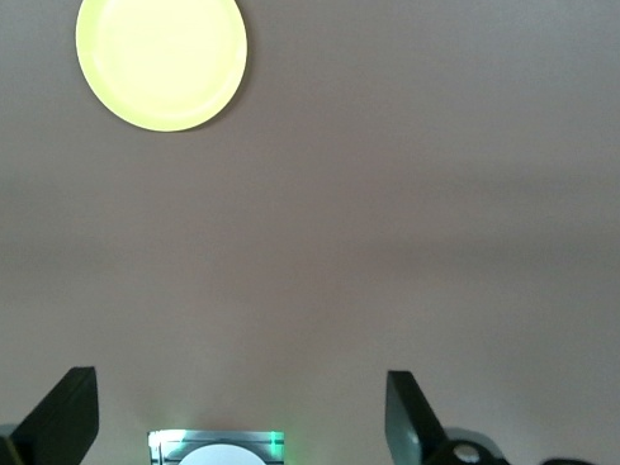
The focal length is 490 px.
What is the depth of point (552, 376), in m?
0.67
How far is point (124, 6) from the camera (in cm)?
53.3
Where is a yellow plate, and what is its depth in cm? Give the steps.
Location: (162, 47)
Endpoints: (76, 42), (246, 42)
Size in pixels = 246 - 76 = 170 px
Physical size ≈ 18.6 cm
Depth = focal length · physical size / size in pixels = 490 · 18.6 / 170 = 53.6 cm
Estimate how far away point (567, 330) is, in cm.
65.1
